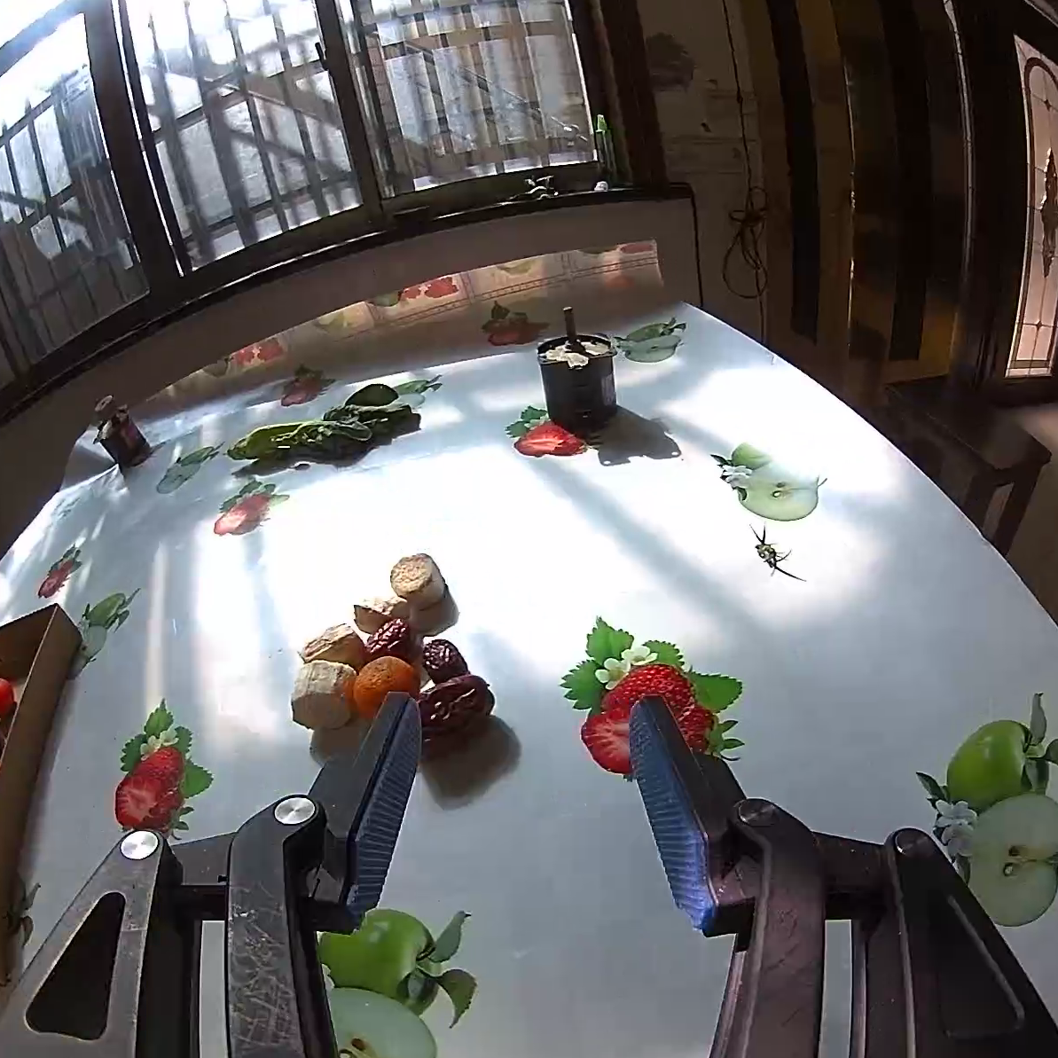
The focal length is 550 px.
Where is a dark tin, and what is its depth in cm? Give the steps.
Position in the image: (576, 380)
Edges: (541, 374), (613, 369)
Size in pixels = √((613 - 541)² + (374 - 369)²) = 72 px
Physical size ≈ 5.5 cm
Distance = focal length × physical size / size in pixels = 550 × 5.5 / 72 = 42.0 cm
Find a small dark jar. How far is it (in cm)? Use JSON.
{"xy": [124, 436], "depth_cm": 58.3}
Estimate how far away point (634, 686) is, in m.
0.236
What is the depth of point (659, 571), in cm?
28.5
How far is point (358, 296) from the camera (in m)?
1.135
